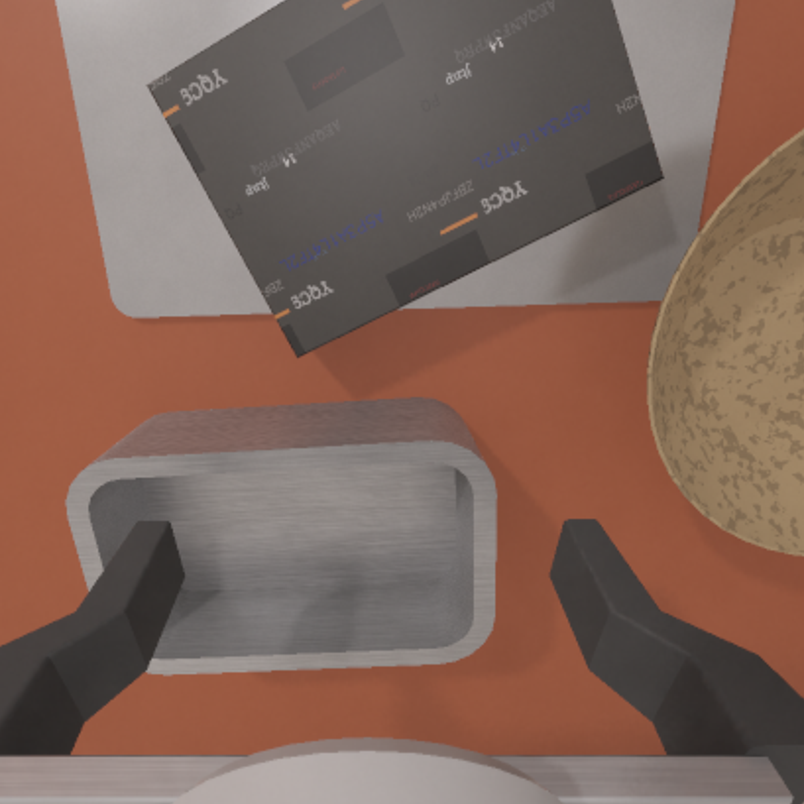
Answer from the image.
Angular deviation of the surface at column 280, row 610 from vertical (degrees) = 0
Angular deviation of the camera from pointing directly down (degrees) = 20
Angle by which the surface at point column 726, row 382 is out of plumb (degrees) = 90
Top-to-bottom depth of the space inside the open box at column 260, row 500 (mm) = 33
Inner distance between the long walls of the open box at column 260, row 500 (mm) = 71
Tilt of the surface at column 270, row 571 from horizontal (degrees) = 0
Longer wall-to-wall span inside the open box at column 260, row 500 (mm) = 122
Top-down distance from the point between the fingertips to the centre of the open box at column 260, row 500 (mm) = 34
